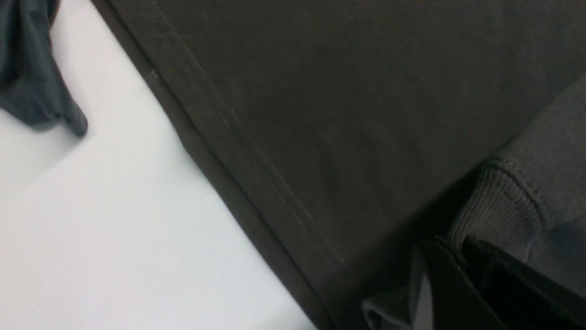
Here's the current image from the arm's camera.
What's the z-distance of the spot at pixel column 465, row 298 from the camera?

approx. 88 mm

How far are the spot at pixel column 42, row 88 and the spot at pixel column 345, row 140 from each other?

approx. 157 mm

What depth would a depth sensor at the camera report for the spot at pixel column 42, row 88?

approx. 209 mm

